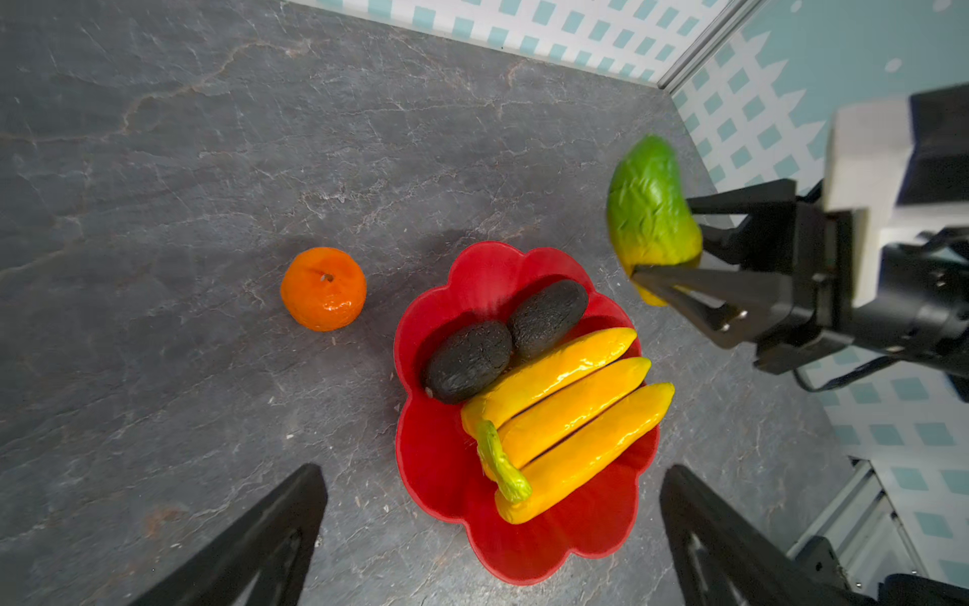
Should you shift left or right to be lined up with the orange ball?
(a) left
(b) right
Answer: (a) left
Nearer to the end effector: the avocado at pixel (x=469, y=360) or the red flower-shaped fruit bowl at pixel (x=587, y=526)?
(a) the red flower-shaped fruit bowl
(b) the avocado
Answer: (b) the avocado
Is the orange ball still farther away than 30 cm along the line the tool tip is pointing?
(a) No
(b) Yes
Answer: (a) No
